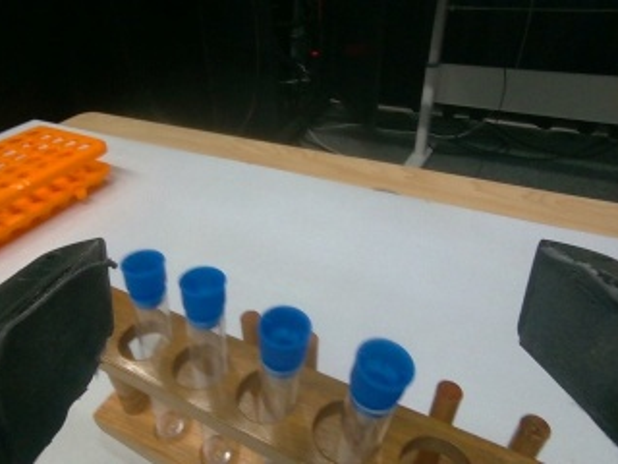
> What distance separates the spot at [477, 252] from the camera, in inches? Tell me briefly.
The range from the camera to the spot at [477, 252] is 13.8 inches.
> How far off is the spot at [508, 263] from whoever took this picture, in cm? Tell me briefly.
The distance from the camera to the spot at [508, 263] is 33.9 centimetres.
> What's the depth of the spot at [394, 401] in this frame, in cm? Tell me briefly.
The estimated depth of the spot at [394, 401] from the camera is 11.6 centimetres.
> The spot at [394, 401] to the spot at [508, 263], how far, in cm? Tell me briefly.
Measured in 3D, the distance from the spot at [394, 401] to the spot at [508, 263] is 25.9 centimetres.
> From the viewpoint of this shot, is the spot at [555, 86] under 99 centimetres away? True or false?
false
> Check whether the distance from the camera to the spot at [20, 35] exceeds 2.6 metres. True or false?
false
